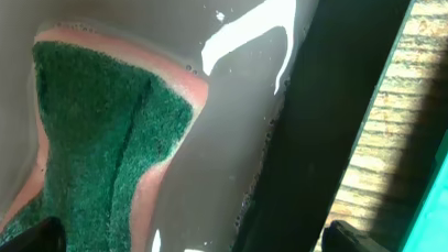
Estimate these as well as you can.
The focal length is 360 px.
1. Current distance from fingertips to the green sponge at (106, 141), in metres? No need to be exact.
roughly 0.03 m
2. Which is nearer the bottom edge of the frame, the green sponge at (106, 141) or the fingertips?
the fingertips
